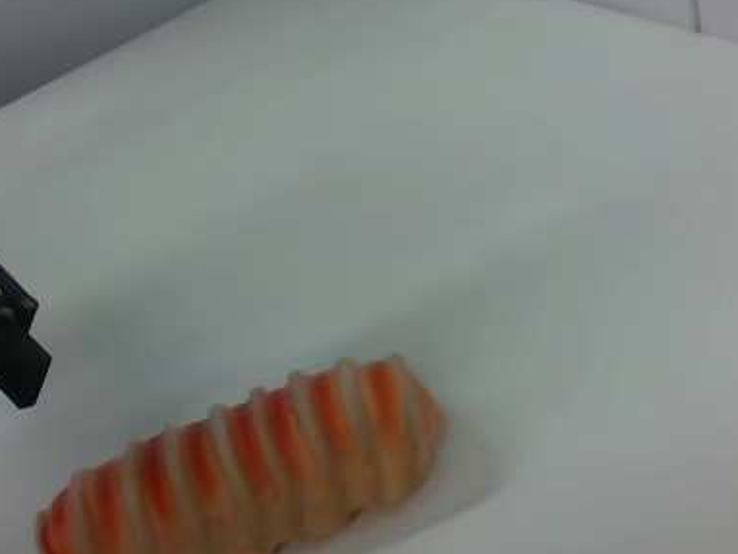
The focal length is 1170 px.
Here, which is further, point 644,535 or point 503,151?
point 503,151

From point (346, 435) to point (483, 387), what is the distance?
0.084 metres

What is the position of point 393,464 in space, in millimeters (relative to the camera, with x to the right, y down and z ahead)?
(9, 69, 428)

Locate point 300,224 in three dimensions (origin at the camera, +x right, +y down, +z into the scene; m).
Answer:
(-0.038, -0.029, 0.641)

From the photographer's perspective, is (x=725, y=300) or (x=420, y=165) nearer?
(x=725, y=300)

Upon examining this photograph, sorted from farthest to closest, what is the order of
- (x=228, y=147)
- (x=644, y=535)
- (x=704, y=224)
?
(x=228, y=147) > (x=704, y=224) > (x=644, y=535)

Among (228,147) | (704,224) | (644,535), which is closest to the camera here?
(644,535)

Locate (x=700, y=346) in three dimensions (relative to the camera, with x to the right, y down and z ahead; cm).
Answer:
(13.2, 2.8, 47.5)

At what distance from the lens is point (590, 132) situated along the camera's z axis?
629 millimetres

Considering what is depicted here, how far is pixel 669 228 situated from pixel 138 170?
0.360 m

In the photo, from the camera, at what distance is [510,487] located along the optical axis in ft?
1.447

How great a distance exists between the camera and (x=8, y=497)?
52.6 centimetres

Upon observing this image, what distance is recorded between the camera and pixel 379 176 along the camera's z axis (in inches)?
25.84

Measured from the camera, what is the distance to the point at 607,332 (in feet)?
1.630

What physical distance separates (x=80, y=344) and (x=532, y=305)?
241mm

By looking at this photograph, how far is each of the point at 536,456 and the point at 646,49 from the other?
0.323 m

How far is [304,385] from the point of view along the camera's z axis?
44.9 cm

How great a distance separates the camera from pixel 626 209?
22.18 inches

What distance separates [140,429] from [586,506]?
0.217 metres

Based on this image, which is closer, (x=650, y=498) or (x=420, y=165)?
(x=650, y=498)

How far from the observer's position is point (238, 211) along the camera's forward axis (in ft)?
2.209

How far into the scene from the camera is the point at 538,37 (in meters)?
0.738

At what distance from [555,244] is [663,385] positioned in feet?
0.377
